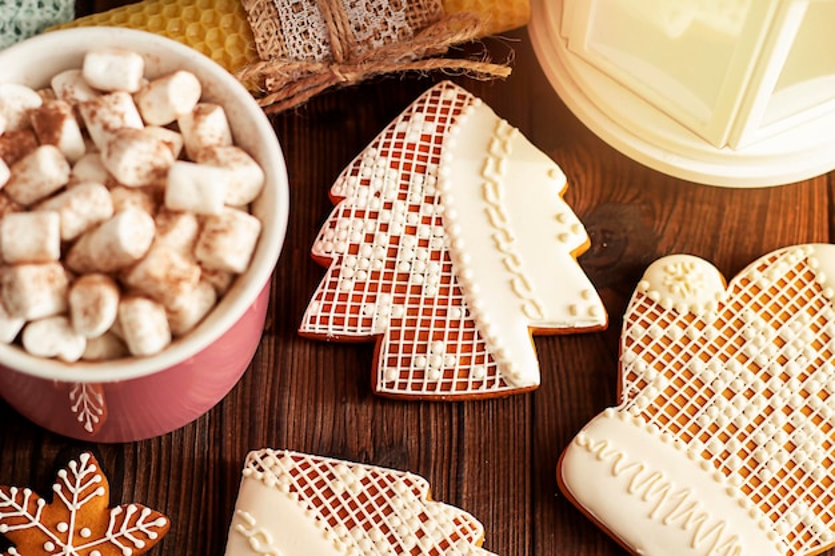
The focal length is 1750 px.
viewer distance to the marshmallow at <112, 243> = 40 cm
